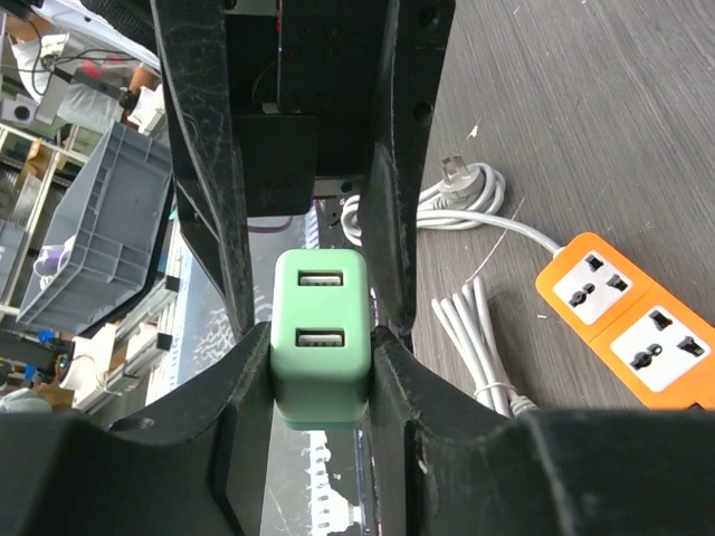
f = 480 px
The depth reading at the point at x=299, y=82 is 18.1 centimeters.
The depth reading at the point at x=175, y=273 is 92.2 centimeters.
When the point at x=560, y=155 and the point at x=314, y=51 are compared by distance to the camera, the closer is the point at x=314, y=51.
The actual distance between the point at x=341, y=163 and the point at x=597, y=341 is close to 17.6 centimeters.
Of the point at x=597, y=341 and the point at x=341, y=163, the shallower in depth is the point at x=341, y=163.
